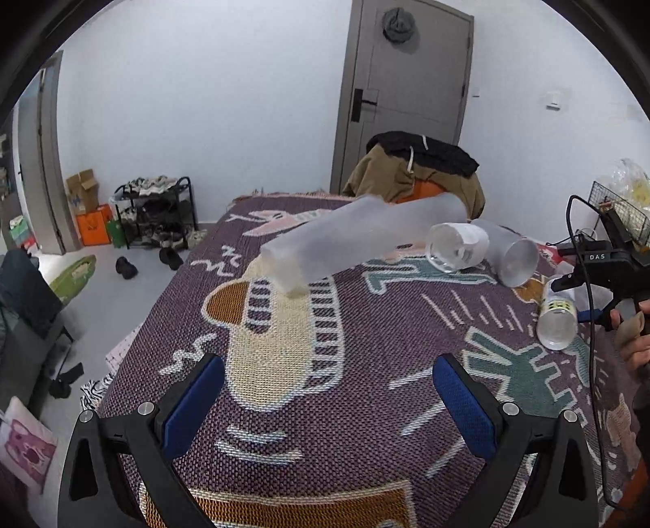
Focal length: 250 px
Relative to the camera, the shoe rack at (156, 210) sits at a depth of 141 centimetres.
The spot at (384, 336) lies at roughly 23 centimetres from the camera.
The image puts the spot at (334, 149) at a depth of 146 centimetres.
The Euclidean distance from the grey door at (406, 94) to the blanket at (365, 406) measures 175 centimetres.
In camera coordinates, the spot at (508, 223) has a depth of 104 centimetres.
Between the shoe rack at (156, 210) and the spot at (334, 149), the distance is 130 centimetres.
